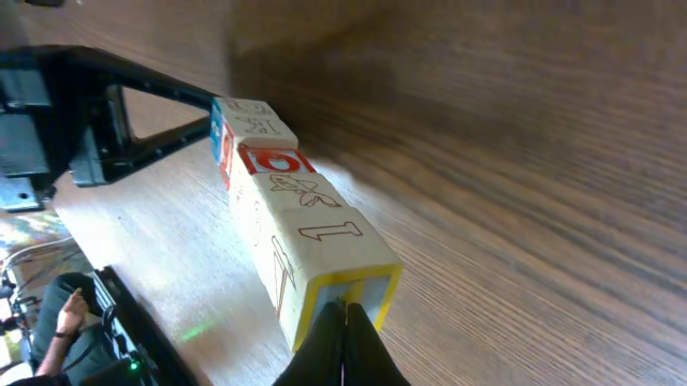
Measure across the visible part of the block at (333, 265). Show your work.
True size: about 4.1 cm
Endpoints: (265, 284), (392, 250)
Size in the image = sqrt((392 - 265)^2 + (284 - 250)^2) = 131 px
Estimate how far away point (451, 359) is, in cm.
15.9
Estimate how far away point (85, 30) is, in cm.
39.5
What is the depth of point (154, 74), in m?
0.188
